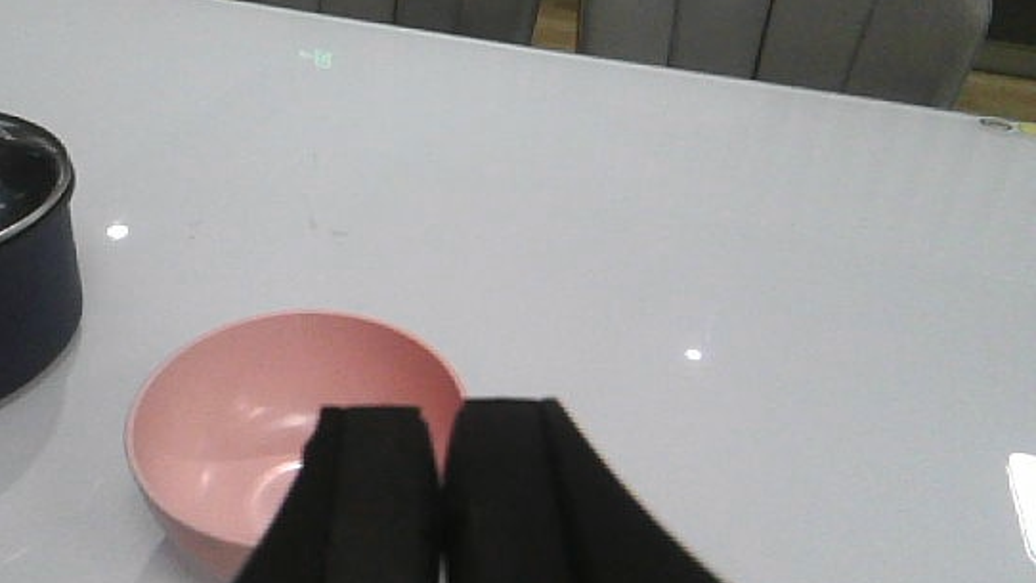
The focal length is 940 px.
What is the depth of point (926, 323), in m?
0.550
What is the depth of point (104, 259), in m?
0.561
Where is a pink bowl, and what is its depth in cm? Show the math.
Pixel: (222, 421)
Opposite edges: (145, 492), (423, 346)
Apparent size = sqrt((423 - 145)^2 + (492 - 346)^2) = 314 px
Actual size: about 12.9 cm
Depth = focal length * actual size / apparent size = 940 * 12.9 / 314 = 38.6 cm
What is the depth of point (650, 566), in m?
0.082
